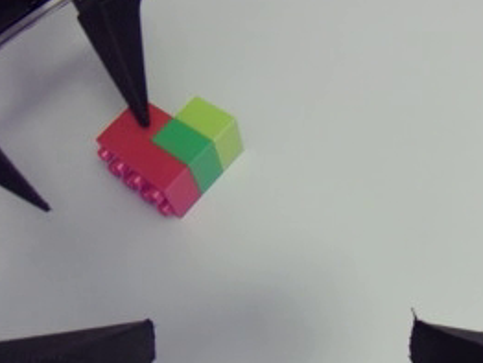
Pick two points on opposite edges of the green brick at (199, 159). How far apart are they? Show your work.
Real size ≈ 4.2 cm
Endpoints: (166, 124), (217, 178)
Size in the image = √((217 - 166)² + (178 - 124)²) = 74 px
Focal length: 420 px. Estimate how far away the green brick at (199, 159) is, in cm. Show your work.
Distance from the camera = focal length × real size / size in the image = 420 × 4.2 / 74 = 23.8 cm
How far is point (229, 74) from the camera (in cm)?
27.6
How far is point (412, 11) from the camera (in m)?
0.298
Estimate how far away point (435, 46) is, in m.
0.281
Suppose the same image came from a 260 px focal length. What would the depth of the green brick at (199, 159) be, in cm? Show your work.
Distance from the camera = focal length × real size / size in the image = 260 × 4.2 / 74 = 14.8 cm
